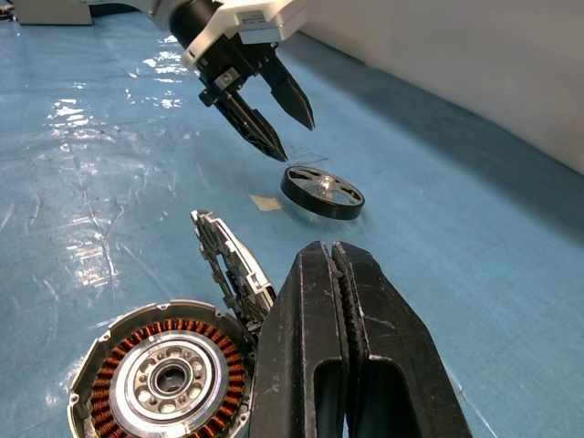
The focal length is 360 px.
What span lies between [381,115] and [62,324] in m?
0.523

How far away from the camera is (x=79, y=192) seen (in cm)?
33.5

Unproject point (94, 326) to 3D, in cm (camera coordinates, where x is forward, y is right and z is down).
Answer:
(23.8, -12.7, 7.1)

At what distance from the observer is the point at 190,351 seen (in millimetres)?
202

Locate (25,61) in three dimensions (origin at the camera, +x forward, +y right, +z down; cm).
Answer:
(54.8, -40.1, -24.4)

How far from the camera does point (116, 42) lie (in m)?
0.676

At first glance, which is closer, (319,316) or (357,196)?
(319,316)

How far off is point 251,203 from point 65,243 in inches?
6.48

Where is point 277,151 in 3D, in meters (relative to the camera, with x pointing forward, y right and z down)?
(0.320, -0.008, -0.061)

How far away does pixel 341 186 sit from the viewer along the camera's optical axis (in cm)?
36.7

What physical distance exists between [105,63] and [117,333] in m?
0.541

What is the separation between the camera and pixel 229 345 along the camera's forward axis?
0.698ft

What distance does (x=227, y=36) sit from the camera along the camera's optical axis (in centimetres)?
27.3

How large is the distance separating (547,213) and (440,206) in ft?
0.472

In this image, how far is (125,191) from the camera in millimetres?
346

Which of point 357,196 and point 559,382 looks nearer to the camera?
point 559,382

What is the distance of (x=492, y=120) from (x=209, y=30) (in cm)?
54.0

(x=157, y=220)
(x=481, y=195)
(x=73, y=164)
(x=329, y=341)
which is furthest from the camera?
(x=481, y=195)

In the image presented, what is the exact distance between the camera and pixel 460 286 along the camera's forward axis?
31.7cm

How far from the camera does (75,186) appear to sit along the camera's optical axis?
13.44 inches

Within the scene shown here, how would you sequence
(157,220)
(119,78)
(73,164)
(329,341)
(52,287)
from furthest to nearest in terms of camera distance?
(119,78)
(73,164)
(157,220)
(52,287)
(329,341)

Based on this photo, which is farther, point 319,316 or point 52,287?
point 52,287

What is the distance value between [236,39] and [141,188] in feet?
0.552
